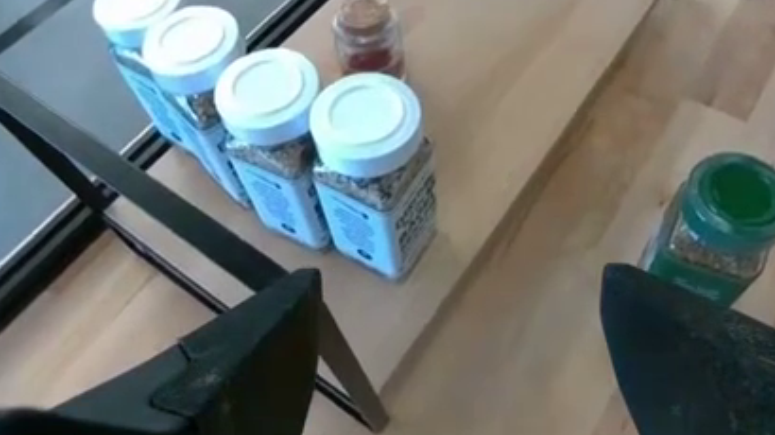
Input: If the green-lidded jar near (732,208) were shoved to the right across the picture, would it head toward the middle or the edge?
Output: the edge
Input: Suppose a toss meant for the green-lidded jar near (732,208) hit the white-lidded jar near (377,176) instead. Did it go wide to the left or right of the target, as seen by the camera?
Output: left
